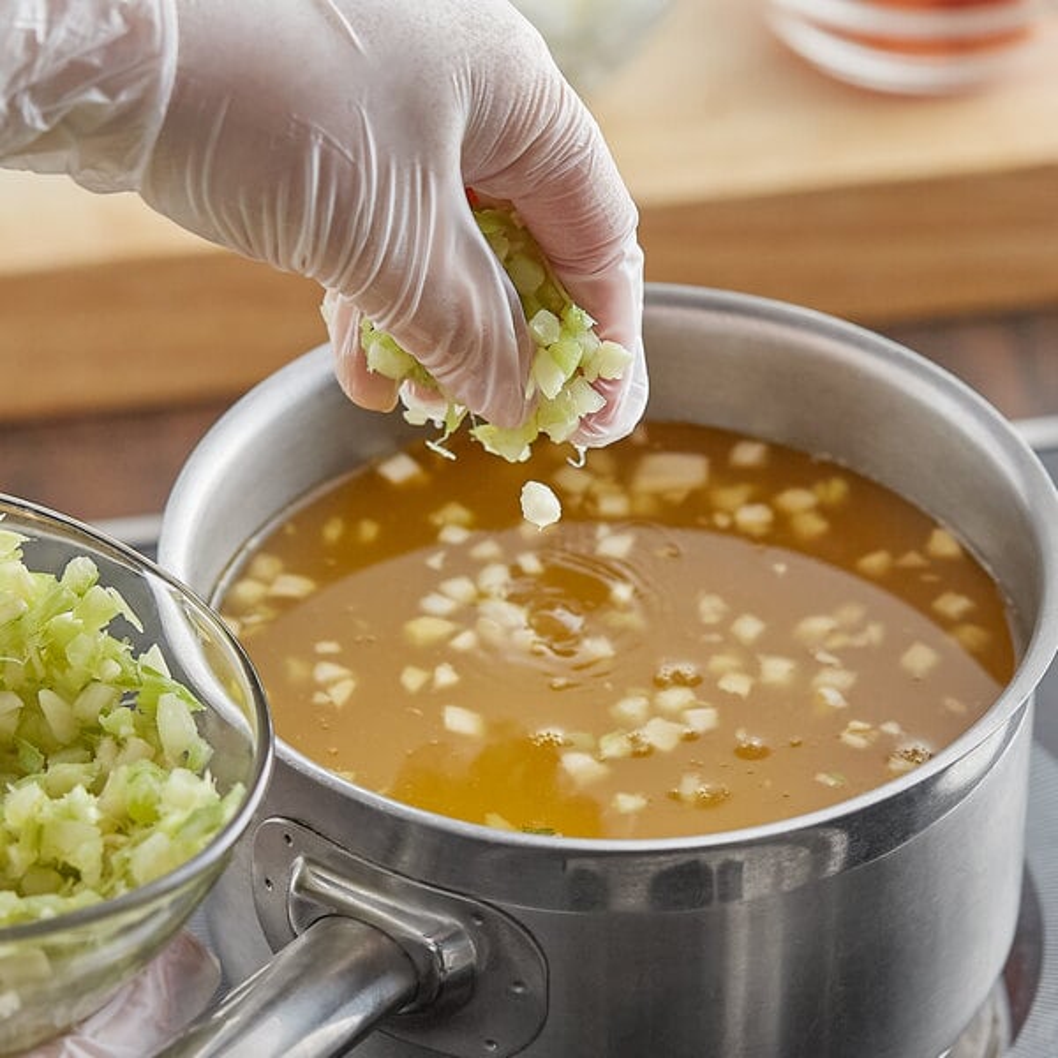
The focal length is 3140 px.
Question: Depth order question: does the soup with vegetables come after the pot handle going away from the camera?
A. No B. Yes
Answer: B

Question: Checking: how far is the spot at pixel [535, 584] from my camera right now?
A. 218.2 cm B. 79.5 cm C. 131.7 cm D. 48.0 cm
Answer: B

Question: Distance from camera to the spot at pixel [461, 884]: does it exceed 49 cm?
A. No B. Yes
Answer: B

